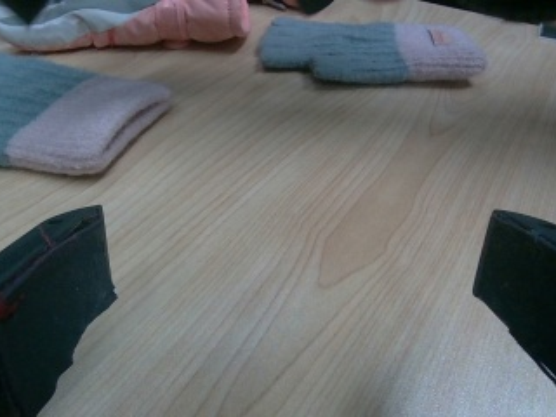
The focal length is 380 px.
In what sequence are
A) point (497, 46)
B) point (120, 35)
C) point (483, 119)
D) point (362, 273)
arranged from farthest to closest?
point (497, 46)
point (120, 35)
point (483, 119)
point (362, 273)

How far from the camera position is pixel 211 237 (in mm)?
157

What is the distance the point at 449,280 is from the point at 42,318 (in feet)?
0.452

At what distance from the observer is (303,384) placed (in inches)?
4.61

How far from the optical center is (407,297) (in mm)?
142

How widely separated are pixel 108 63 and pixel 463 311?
272 mm

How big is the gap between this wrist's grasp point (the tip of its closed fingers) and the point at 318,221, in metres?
0.056

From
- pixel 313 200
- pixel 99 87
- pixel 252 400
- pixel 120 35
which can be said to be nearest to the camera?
pixel 252 400

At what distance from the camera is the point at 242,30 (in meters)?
0.281

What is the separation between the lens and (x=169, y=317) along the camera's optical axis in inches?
5.11

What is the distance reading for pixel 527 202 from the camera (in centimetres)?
18.5

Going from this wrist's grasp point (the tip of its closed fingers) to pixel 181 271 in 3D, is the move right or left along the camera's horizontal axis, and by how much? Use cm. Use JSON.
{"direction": "left", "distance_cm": 4.1}

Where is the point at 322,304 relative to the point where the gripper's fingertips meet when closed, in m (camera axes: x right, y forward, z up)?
(0.012, 0.025, -0.028)

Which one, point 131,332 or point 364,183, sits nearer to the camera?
point 131,332

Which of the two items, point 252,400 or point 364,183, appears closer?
point 252,400

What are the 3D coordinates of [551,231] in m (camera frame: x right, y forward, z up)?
(0.053, 0.075, -0.005)

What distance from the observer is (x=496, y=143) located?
8.66 inches

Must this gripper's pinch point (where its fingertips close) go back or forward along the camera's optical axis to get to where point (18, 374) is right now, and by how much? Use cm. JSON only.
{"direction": "back", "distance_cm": 5.5}

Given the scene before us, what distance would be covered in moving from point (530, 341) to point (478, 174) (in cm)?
13.9

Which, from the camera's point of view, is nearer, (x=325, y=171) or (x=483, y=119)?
(x=325, y=171)

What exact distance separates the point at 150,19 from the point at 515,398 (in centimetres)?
29.7

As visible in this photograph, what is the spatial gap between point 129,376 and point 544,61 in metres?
0.357

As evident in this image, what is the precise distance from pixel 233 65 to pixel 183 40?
1.96 inches

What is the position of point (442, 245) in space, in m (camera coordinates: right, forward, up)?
(0.069, 0.162, -0.016)

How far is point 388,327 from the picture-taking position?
0.437 feet

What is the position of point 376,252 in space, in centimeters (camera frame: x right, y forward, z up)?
(4.0, 15.7, -1.8)

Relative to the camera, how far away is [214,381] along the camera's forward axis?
0.379 ft
